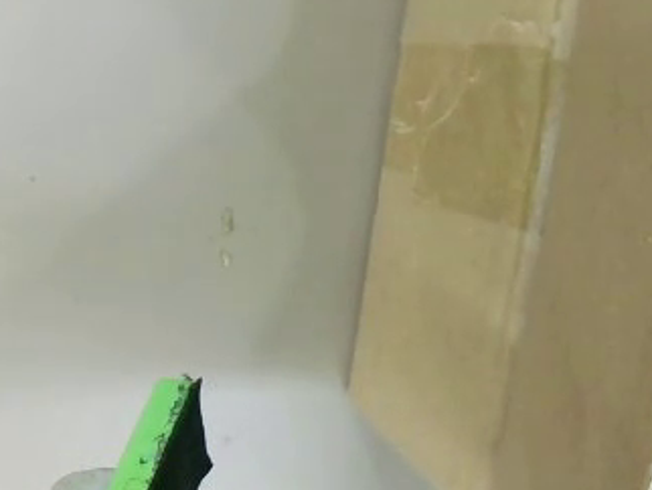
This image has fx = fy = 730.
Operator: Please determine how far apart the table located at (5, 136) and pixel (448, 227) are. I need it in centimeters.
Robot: 15.2 centimeters.
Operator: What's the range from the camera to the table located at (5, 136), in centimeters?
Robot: 23.3 centimeters.
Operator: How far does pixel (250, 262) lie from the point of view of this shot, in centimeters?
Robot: 27.8 centimeters.
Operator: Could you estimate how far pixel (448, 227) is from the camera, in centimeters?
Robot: 23.4 centimeters.
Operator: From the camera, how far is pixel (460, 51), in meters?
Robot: 0.231 meters.
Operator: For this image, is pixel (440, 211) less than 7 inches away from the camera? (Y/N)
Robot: N.
